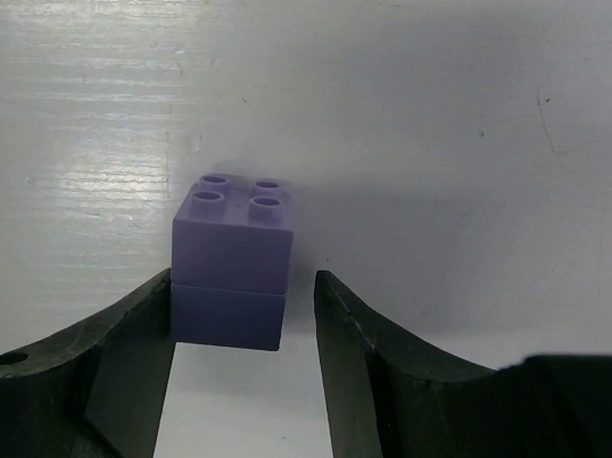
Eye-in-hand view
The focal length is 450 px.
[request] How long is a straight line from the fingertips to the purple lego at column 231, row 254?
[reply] Looks like 0.034 metres.
